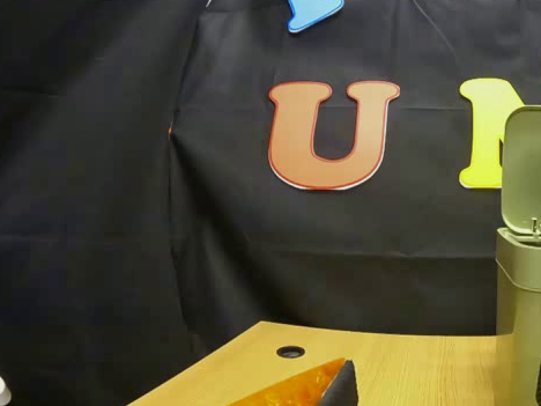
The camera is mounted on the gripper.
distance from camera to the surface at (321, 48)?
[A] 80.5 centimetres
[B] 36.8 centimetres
[A]
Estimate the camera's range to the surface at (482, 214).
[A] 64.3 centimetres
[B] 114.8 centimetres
[A]
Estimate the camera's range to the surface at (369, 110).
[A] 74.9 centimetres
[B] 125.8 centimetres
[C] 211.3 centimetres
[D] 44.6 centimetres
[A]
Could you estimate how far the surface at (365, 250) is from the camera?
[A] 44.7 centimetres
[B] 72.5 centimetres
[B]
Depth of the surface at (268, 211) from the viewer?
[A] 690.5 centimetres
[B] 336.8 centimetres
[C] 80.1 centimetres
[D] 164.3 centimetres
[C]
